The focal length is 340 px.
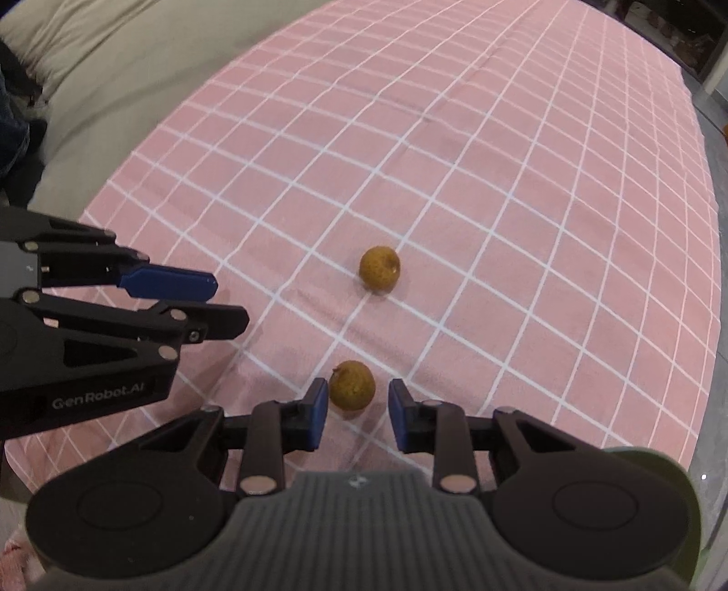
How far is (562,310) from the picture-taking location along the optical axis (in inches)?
7.59

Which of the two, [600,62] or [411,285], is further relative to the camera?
[600,62]

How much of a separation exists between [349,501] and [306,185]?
0.22 metres

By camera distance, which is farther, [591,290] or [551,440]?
[591,290]

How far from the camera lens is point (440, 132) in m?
0.24

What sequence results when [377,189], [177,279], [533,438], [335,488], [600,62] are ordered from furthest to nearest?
[600,62], [377,189], [177,279], [533,438], [335,488]

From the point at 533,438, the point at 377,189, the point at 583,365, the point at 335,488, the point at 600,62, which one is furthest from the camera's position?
the point at 600,62

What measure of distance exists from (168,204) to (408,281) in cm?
19.7

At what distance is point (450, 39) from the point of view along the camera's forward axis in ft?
0.97

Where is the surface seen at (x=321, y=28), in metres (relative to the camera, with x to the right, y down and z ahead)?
(-0.049, -0.342, 0.314)

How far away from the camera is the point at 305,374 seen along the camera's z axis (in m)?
0.19

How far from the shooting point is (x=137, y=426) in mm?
182

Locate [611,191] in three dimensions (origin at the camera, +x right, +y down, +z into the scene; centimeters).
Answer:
(21.4, -9.8, 22.1)

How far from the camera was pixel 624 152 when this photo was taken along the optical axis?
0.775ft

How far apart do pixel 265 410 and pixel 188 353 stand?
0.13 meters

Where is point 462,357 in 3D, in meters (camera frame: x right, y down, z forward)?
(0.058, 0.028, 0.188)

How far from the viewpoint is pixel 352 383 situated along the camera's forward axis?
16.0 centimetres

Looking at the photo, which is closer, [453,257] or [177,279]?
[177,279]

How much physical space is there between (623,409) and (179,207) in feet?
1.16

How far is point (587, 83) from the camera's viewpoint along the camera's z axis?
272 millimetres

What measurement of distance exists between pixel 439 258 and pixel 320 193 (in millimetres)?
93

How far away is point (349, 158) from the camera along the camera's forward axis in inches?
9.28

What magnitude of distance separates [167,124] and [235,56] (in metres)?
0.15
